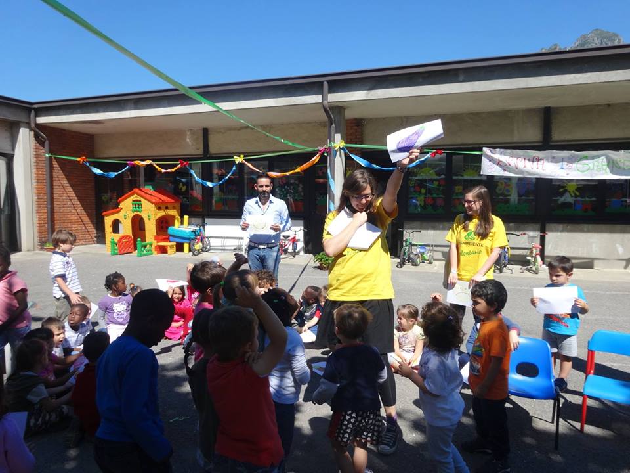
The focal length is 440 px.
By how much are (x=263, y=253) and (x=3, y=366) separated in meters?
3.11

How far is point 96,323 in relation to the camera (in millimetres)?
5934

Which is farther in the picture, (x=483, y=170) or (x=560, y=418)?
(x=483, y=170)

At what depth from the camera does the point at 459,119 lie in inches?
424

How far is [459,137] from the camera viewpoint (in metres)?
10.8

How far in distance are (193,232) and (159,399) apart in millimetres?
9266

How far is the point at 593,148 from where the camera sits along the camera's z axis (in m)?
9.92

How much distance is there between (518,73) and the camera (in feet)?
27.3

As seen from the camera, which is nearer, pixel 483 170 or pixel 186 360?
pixel 186 360

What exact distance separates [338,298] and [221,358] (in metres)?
1.17

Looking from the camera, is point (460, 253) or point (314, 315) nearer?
point (460, 253)

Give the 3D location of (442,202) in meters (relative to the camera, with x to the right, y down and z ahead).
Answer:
(3.31, -0.89, 11.38)

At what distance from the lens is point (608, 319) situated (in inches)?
237

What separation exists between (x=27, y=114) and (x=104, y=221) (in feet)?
13.4

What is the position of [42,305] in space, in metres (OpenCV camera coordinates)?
(-4.17, 1.05, 6.72)

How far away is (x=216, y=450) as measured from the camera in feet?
6.31

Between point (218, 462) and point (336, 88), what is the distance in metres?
8.78

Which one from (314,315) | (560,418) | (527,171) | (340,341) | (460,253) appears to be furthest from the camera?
(527,171)

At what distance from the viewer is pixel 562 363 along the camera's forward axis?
3.74 metres

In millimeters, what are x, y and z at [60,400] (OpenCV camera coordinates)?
(-1896, 1221, 3268)

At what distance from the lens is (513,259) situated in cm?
1074

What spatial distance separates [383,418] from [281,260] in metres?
8.30

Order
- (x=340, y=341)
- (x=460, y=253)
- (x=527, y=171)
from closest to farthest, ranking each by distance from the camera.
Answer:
(x=340, y=341) → (x=460, y=253) → (x=527, y=171)
